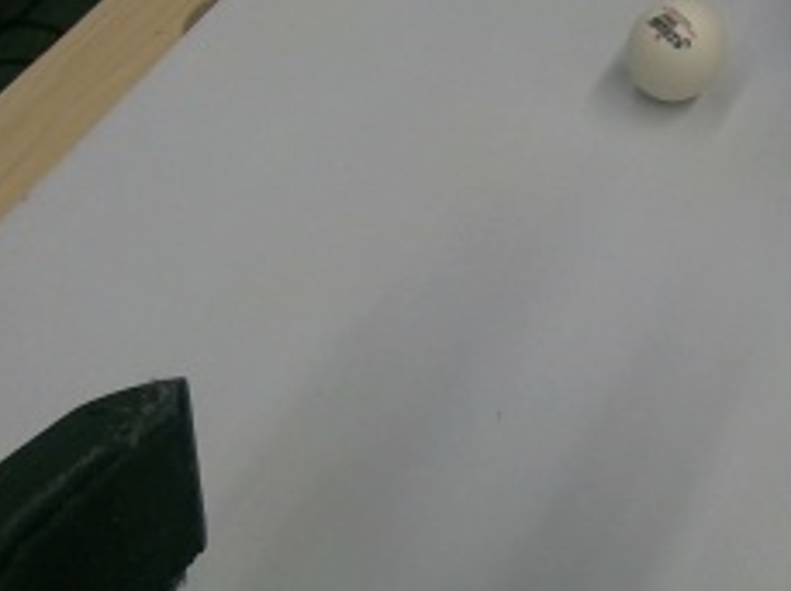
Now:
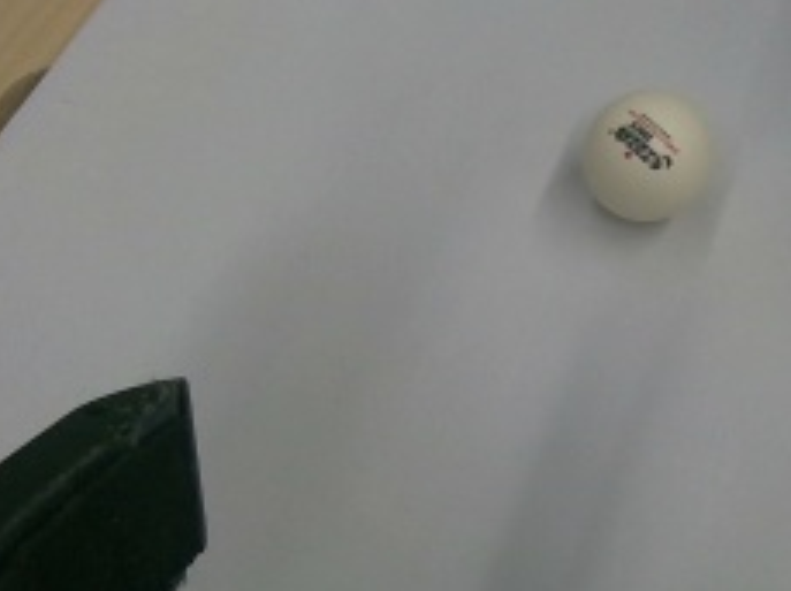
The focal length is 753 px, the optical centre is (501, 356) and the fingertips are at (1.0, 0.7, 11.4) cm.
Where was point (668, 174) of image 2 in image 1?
[688, 53]
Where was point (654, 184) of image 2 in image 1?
[676, 62]
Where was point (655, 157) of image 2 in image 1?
[678, 39]
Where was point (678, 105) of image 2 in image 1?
[701, 5]
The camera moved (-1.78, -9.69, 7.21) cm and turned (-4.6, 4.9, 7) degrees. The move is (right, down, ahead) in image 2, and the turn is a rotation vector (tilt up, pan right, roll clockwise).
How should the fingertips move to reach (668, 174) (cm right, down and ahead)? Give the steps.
In image 1: (688, 53)
Lens distortion: small
Corrected for the turn = (688, 53) rotated by (4.6, -4.9, -7) degrees = (584, -32)
Parallax in y = -32 − 174 = -206 px
Pixels from centre = -32 − 356 = -388 px
Depth = (focal length × move down − pixels from centre × move ahead) ÷ parallax = (753 × (-9.69) − (-388) × 7.21) ÷ (-206) = (-7296.57 − (-2797.48)) ÷ (-206) = -4499.09 ÷ (-206) = 21.8 cm
Right of the camera = (x − centre x) × depth ÷ focal length = (668 − 501) × 21.8 ÷ 753 = 4.8 cm
Down from the camera = (y − centre y) × depth ÷ focal length = (174 − 356) × 21.8 ÷ 753 = -5.3 cm
From the fingertips = (right, down, depth) − fingertips = (4.8, -5.3, 21.8) − (1.0, 0.7, 11.4) = (3.8, -6.0, 10.4) cm
Between the fingers? no
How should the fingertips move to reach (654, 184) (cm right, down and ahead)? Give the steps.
In image 1: (676, 62)
Lens distortion: small
Corrected for the turn = (676, 62) rotated by (4.6, -4.9, -7) degrees = (573, -21)
Parallax in y = -21 − 184 = -205 px
Pixels from centre = -21 − 356 = -377 px
Depth = (focal length × move down − pixels from centre × move ahead) ÷ parallax = (753 × (-9.69) − (-377) × 7.21) ÷ (-205) = (-7296.57 − (-2718.17)) ÷ (-205) = -4578.4 ÷ (-205) = 22.3 cm
Right of the camera = (x − centre x) × depth ÷ focal length = (654 − 501) × 22.3 ÷ 753 = 4.5 cm
Down from the camera = (y − centre y) × depth ÷ focal length = (184 − 356) × 22.3 ÷ 753 = -5.1 cm
From the fingertips = (right, down, depth) − fingertips = (4.5, -5.1, 22.3) − (1.0, 0.7, 11.4) = (3.5, -5.8, 10.9) cm
Between the fingers? no
